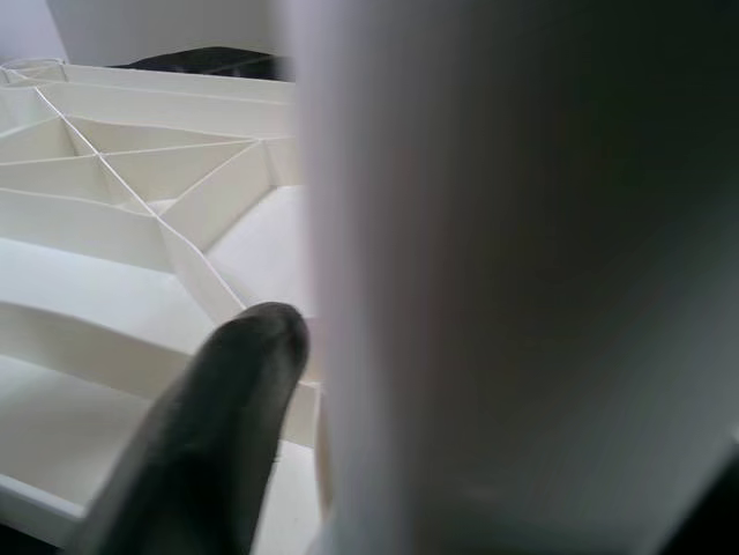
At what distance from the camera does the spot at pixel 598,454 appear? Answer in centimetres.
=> 6.1
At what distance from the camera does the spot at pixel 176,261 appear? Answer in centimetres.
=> 23.2
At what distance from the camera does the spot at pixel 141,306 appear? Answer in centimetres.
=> 20.8
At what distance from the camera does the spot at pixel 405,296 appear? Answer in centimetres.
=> 6.6
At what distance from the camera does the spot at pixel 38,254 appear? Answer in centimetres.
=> 24.4
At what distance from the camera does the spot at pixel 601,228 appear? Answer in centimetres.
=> 5.4
